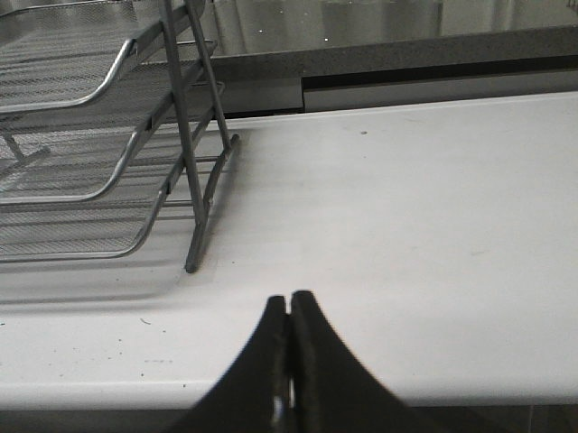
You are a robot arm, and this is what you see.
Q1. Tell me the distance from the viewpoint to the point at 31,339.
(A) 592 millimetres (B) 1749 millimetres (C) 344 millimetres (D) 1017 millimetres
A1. (C) 344 millimetres

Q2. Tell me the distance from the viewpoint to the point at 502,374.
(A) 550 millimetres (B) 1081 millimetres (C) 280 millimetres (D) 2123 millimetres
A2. (C) 280 millimetres

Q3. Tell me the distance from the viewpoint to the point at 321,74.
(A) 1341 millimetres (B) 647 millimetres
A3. (B) 647 millimetres

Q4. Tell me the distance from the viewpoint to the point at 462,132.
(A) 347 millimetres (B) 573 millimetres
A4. (B) 573 millimetres

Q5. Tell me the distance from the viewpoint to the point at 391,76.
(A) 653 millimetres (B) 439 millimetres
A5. (A) 653 millimetres

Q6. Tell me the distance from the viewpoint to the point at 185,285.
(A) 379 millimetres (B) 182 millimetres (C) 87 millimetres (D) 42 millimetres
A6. (A) 379 millimetres

